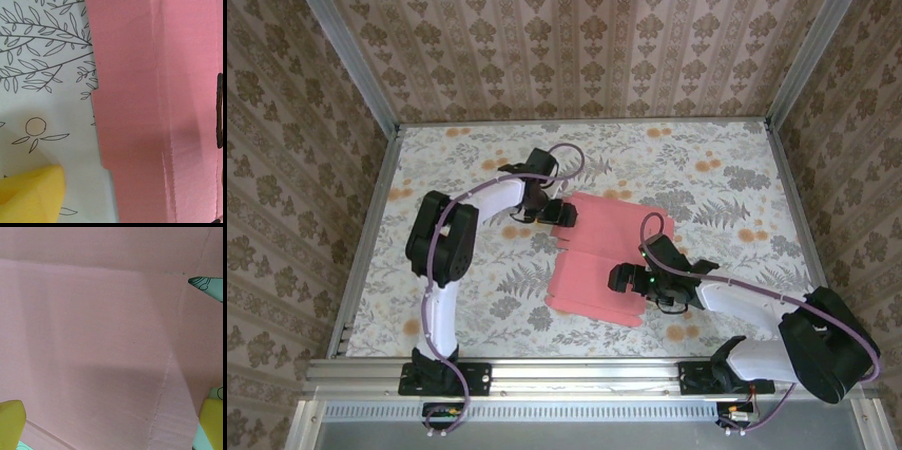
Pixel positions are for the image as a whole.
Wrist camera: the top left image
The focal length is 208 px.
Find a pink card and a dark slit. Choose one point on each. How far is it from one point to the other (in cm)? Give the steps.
Pink card: at (179, 74), depth ≈ 9.2 cm
Dark slit: at (220, 110), depth ≈ 10.7 cm
Gap across the image ≈ 3.0 cm
Depth gap = 10.7 - 9.2 = 1.5 cm
Straight-line distance = sqrt(gap across the image^2 + depth gap^2) = sqrt(3.0^2 + 1.5^2) = 3.4 cm
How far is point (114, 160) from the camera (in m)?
0.097
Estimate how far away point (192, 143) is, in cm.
10.2
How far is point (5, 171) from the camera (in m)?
0.087
